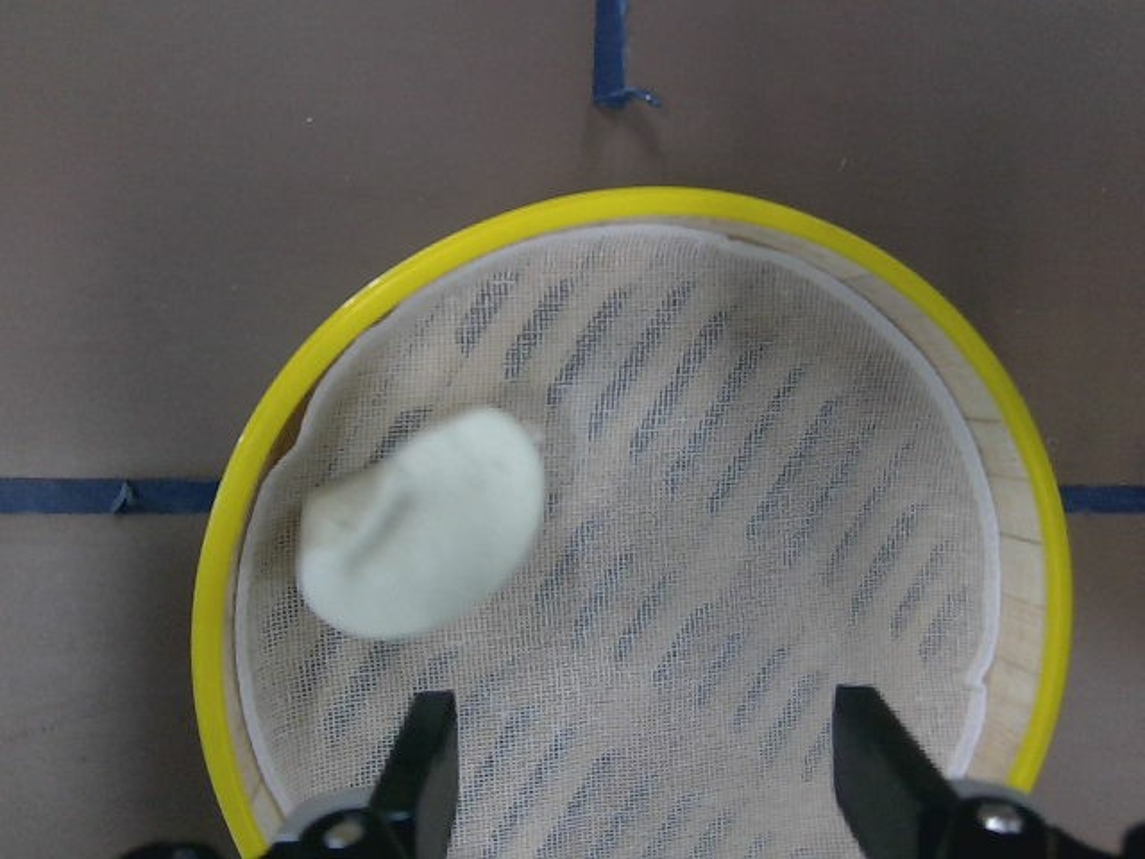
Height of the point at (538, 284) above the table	3.3 cm
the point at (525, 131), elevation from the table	0.0 cm
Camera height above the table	25.3 cm
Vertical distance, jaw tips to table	10.0 cm
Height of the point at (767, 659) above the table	2.6 cm
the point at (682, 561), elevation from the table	2.5 cm
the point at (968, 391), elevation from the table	4.6 cm
